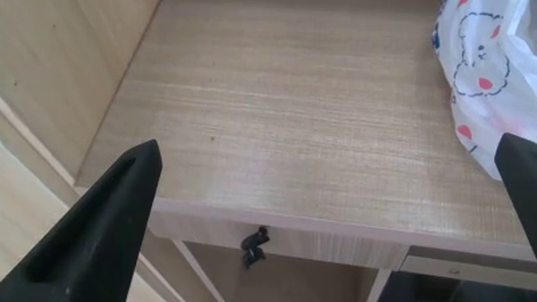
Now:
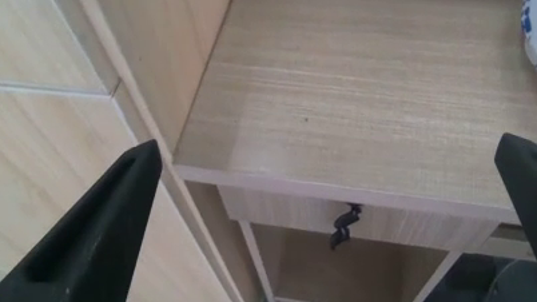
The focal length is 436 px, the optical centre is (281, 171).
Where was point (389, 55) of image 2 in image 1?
[305, 71]
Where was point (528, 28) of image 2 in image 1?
[437, 44]
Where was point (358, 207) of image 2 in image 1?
[265, 229]
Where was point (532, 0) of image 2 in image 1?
[442, 15]
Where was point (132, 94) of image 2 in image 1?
[10, 119]
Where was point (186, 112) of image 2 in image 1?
[92, 132]
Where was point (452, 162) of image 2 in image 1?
[355, 182]
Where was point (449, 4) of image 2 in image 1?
[373, 18]
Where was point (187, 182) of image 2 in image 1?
hidden
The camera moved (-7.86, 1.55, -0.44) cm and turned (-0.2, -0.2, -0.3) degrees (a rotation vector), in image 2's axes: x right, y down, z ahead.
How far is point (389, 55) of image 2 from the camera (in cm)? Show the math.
In image 1: (305, 71)
Lens distortion: small
With the camera's turn undone = (305, 71) rotated by (0.2, 0.2, 0.3) degrees = (307, 70)
Shift in x = 307 - 389 = -82 px
Pixels from centre = 307 - 281 = 26 px
Depth = (focal length * move right - pixels from centre * move ahead) / shift = (436 * (-7.86) - 26 * (-0.44)) / (-82) = (-3426.96 - (-11.44)) / (-82) = -3415.52 / (-82) = 41.7 cm
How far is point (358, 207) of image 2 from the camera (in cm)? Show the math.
In image 1: (265, 229)
Lens distortion: small
With the camera's turn undone = (265, 229) rotated by (0.2, 0.2, 0.3) degrees = (266, 227)
Shift in x = 266 - 358 = -92 px
Pixels from centre = 266 - 281 = -15 px
Depth = (focal length * move right - pixels from centre * move ahead) / shift = (436 * (-7.86) - (-15) * (-0.44)) / (-92) = (-3426.96 - 6.6) / (-92) = -3433.56 / (-92) = 37.3 cm
